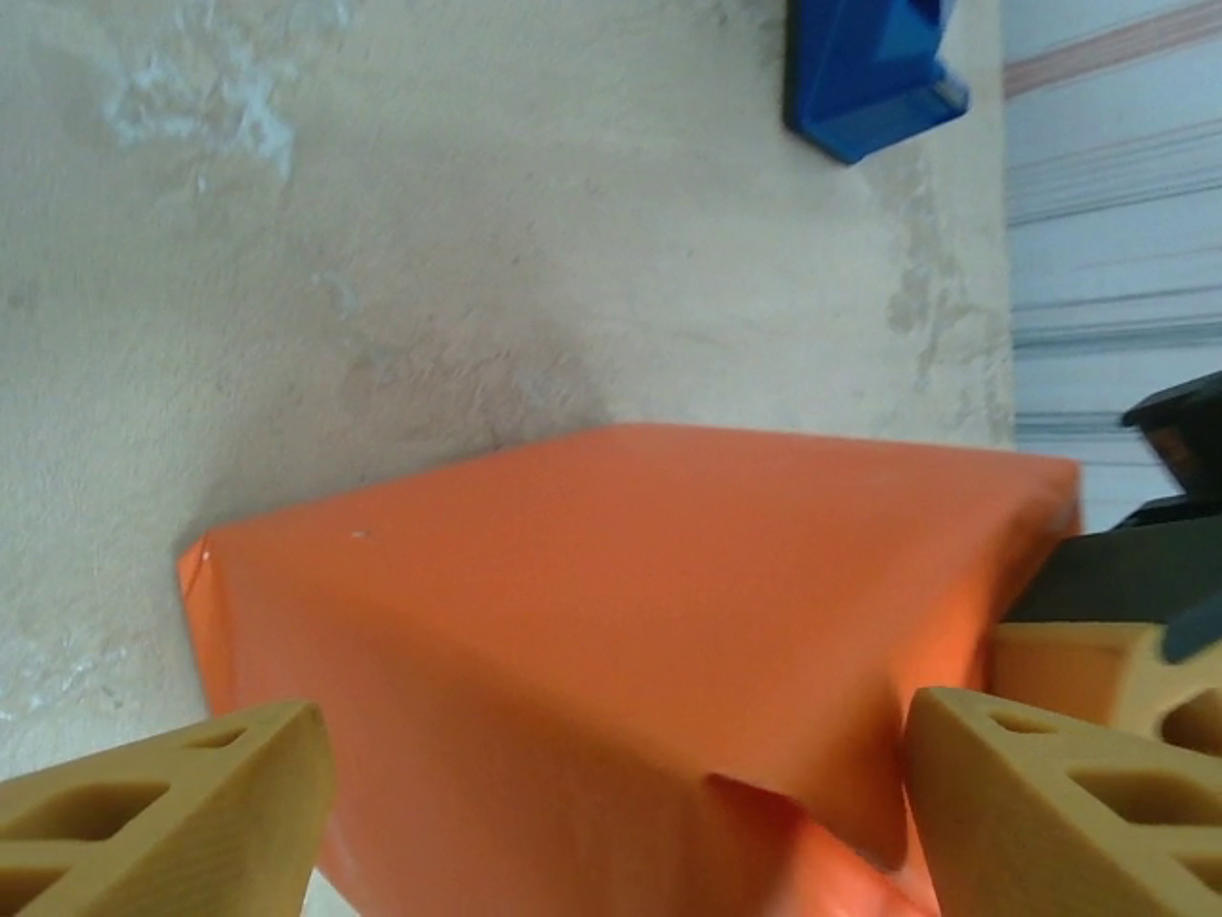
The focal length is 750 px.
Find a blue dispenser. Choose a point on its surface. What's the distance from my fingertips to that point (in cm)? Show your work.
Where the fingertips would meet: pixel (609, 725), depth: about 9.4 cm
Blue dispenser: pixel (871, 77), depth: about 32.6 cm
Forward = object depth - fingertip depth = 32.6 - 9.4 = 23.2 cm
Right of the fingertips: about 11.8 cm
Down from the fingertips: about -20.1 cm
Total distance = sqrt(forward^2 + right^2 + down^2) = sqrt(23.2^2 + 11.8^2 + (-20.1)^2) = 32.9 cm
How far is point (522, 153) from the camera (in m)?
0.246
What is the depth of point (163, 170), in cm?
17.2
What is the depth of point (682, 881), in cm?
8.1
